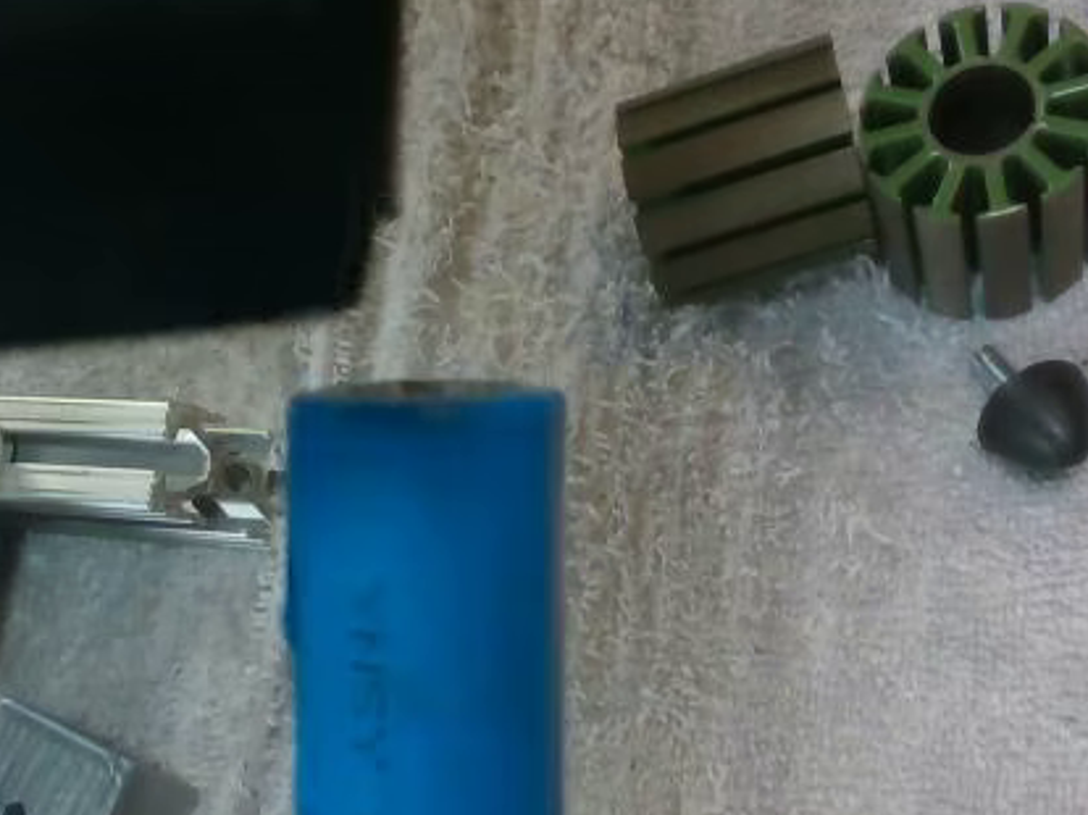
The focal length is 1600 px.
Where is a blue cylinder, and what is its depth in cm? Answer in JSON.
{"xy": [424, 490], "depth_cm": 8.3}
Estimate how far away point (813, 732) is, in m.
0.292
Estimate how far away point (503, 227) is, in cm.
34.4
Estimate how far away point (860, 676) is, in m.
0.291
